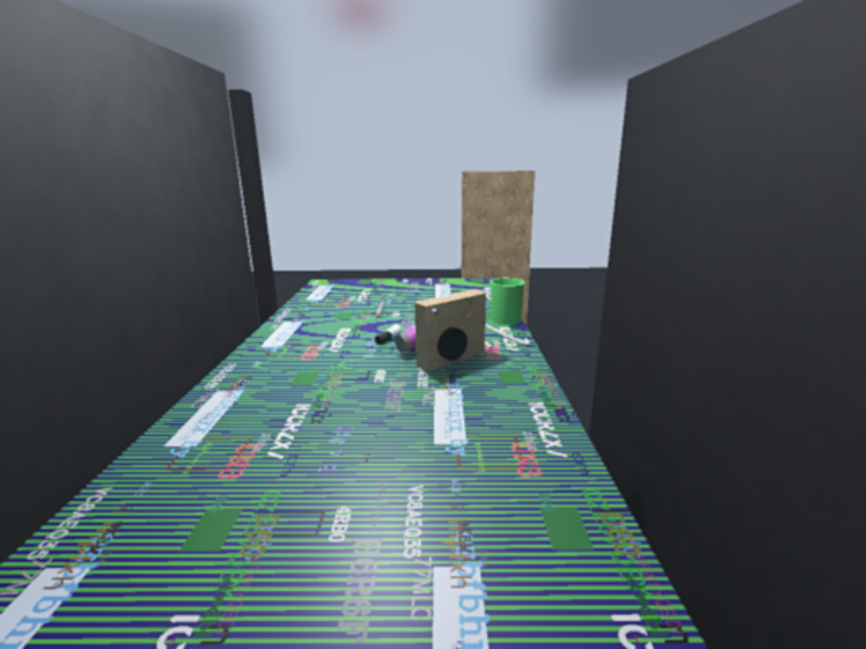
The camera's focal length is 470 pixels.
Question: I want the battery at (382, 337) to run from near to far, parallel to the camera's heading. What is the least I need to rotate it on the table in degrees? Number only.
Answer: 28

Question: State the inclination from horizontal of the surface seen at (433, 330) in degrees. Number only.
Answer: 89

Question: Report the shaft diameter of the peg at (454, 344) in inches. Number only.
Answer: 2.1

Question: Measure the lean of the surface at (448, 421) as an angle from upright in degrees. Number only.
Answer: 90

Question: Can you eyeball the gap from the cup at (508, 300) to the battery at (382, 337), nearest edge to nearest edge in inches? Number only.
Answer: 7.7

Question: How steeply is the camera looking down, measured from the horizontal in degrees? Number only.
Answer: 19

